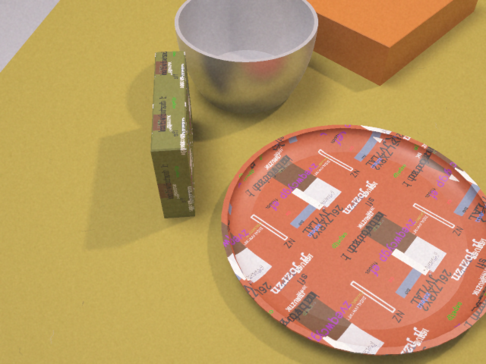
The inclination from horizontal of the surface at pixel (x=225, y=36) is 70°.
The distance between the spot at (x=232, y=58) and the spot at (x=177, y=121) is 15.8 cm.
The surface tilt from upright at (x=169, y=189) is 0°.
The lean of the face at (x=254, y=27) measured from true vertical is 16°.
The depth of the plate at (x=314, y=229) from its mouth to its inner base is 1.0 cm.
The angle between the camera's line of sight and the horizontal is 49°.
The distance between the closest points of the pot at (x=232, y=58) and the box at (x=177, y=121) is 0.9 cm.
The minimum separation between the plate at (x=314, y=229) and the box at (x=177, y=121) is 1.9 cm.
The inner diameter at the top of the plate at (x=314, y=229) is 16.3 cm.
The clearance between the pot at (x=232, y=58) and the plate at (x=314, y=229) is 3.4 cm.
